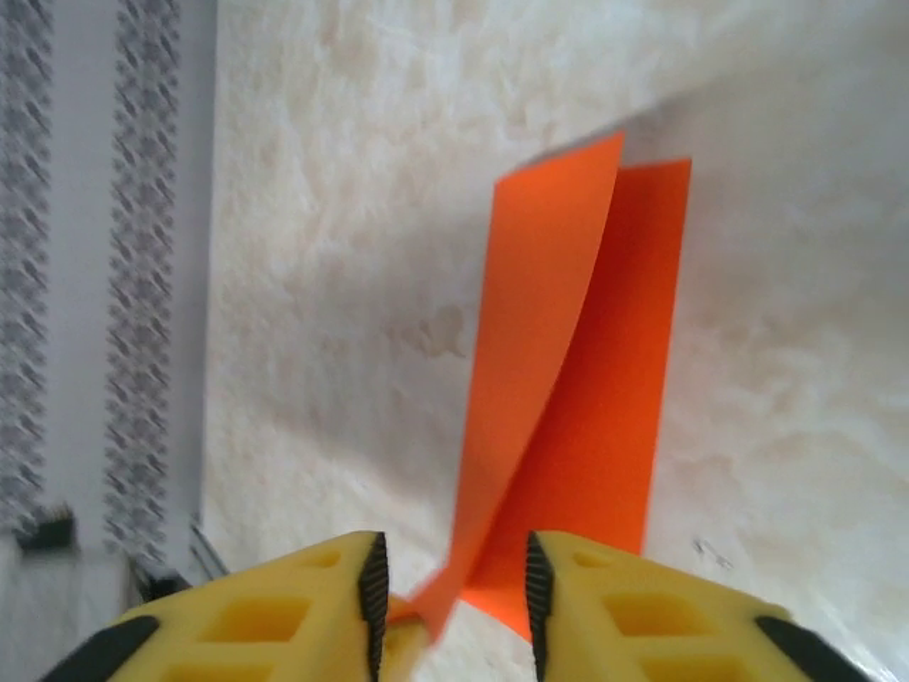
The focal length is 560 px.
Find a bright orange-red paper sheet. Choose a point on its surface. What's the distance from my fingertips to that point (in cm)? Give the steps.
Where the fingertips would meet: pixel (458, 558), depth ≈ 9.3 cm
Bright orange-red paper sheet: pixel (585, 230), depth ≈ 21.5 cm
Ahead = object depth - fingertip depth = 21.5 - 9.3 = 12.2 cm
Right of the fingertips ≈ 5.0 cm
Down from the fingertips ≈ -8.0 cm
Straight-line distance = sqrt(ahead^2 + right^2 + down^2) = sqrt(12.2^2 + 5.0^2 + (-8.0)^2) = 15.4 cm
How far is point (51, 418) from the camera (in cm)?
65.3
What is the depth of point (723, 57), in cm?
17.2
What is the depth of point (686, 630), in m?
0.065
